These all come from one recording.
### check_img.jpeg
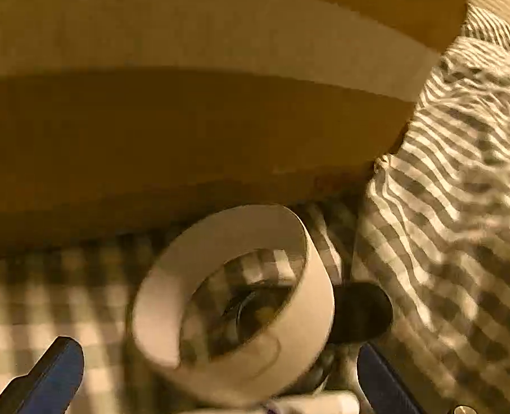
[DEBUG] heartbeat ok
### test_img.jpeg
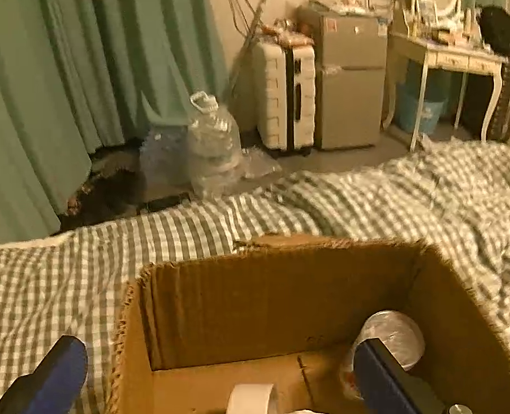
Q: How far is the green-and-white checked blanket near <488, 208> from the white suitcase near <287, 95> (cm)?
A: roughly 138.8 cm
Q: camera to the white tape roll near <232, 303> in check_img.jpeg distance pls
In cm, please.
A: roughly 16.0 cm
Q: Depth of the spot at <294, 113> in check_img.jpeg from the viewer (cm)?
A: roughly 12.5 cm
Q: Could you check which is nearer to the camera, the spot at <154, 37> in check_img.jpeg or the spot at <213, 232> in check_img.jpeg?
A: the spot at <154, 37> in check_img.jpeg
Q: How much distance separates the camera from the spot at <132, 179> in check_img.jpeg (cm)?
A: roughly 11.4 cm
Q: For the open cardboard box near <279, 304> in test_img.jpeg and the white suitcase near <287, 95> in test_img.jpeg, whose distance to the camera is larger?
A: the white suitcase
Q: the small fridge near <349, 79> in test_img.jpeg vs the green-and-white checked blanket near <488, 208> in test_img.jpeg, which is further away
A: the small fridge
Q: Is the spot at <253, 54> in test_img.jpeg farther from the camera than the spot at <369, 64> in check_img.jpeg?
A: yes
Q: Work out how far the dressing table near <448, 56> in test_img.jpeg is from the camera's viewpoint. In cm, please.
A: roughly 170.6 cm
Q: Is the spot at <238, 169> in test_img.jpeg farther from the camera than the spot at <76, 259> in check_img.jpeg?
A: yes
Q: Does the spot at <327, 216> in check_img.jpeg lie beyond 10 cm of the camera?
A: yes
